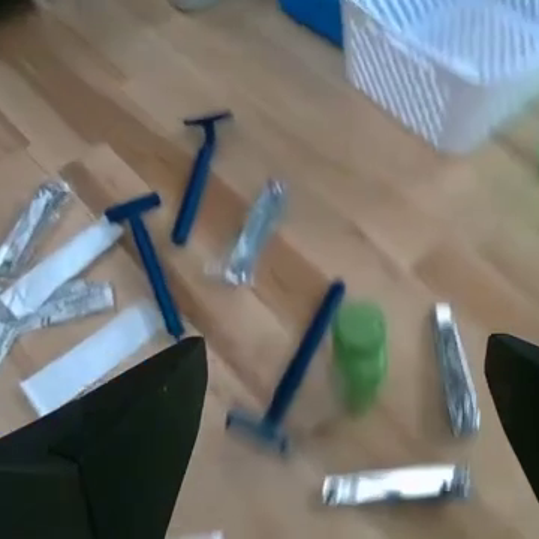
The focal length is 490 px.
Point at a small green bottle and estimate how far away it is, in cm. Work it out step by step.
Position in the image: (361, 357)
Opposite edges: (334, 359), (386, 355)
Span in the image = √((386 - 334)² + (359 - 355)²) = 52 px
Real span ≈ 2.4 cm
Distance from the camera = focal length · real span / span in the image = 490 · 2.4 / 52 = 22.6 cm
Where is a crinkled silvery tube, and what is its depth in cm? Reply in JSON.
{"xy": [5, 264], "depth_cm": 33.6}
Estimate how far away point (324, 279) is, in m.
0.329
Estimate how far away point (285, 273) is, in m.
0.333
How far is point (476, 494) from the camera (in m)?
0.266
